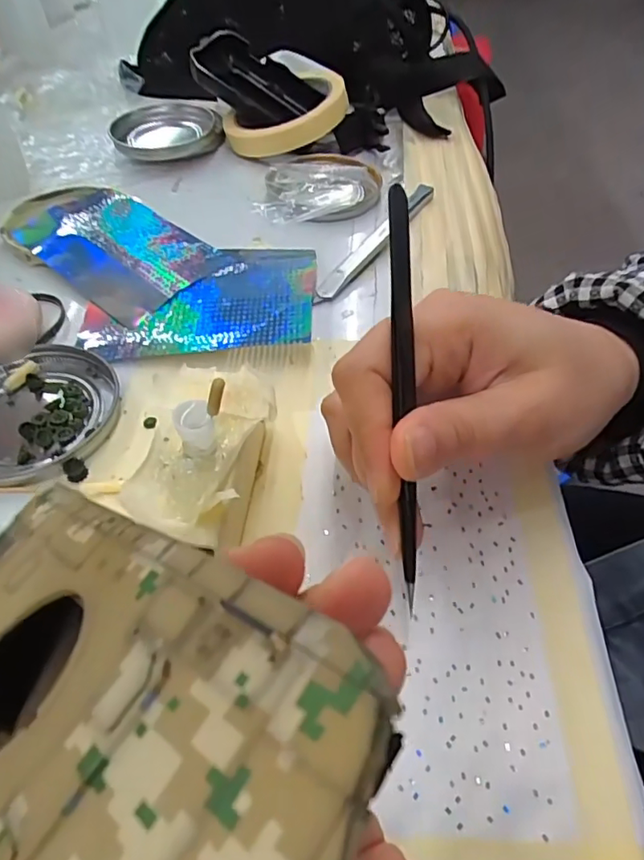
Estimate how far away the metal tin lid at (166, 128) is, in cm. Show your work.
Opposite edges: (111, 140), (223, 124)
True size ≈ 8.8 cm
Size in pixels = √((223 − 111)² + (140 − 124)²) = 113 px
Focal length ≈ 560 px
Depth = focal length × true size / size in pixels = 560 × 8.8 / 113 = 43.6 cm
